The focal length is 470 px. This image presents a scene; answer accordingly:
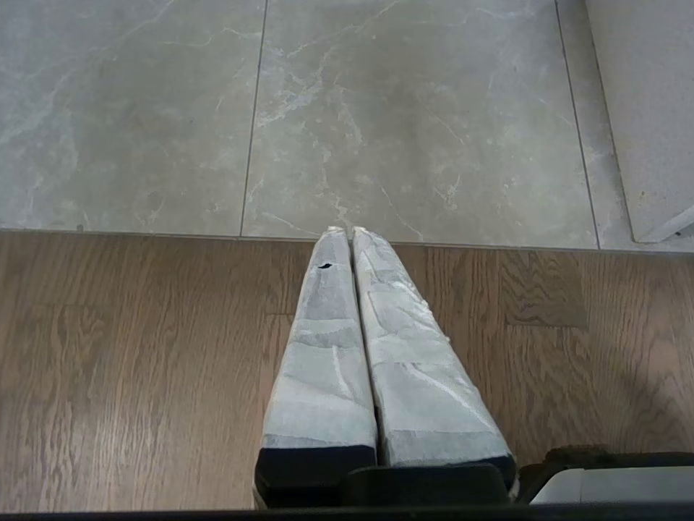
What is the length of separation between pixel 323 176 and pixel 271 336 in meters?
0.304

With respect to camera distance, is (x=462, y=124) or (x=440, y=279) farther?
(x=462, y=124)

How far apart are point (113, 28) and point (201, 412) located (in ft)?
2.640

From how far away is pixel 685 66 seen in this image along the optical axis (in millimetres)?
736

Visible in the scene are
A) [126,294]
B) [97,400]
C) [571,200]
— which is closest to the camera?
[97,400]

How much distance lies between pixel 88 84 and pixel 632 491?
3.464 feet

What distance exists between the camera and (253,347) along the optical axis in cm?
73.2

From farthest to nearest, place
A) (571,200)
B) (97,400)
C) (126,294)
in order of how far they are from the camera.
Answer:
(571,200)
(126,294)
(97,400)

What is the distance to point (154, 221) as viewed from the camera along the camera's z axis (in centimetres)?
79.7

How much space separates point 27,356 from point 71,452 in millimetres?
171

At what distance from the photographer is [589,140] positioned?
0.910 meters

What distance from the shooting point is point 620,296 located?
0.804 metres

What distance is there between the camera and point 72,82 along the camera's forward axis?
892mm

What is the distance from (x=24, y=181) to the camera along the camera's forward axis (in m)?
0.806

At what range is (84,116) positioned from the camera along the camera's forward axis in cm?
86.5

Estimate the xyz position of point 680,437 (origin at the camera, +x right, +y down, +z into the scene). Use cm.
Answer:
(49.1, 26.2, 73.2)

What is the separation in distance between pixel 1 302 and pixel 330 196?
57.9 centimetres

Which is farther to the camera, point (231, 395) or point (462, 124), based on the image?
point (462, 124)

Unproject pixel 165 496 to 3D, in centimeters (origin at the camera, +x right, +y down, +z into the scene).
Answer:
(-26.0, 33.9, 64.5)

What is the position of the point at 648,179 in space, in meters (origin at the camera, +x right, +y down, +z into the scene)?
(0.487, -0.132, 0.806)

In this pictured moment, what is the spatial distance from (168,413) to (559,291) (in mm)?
654

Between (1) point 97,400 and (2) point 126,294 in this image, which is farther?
(2) point 126,294

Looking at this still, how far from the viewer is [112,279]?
75.3cm
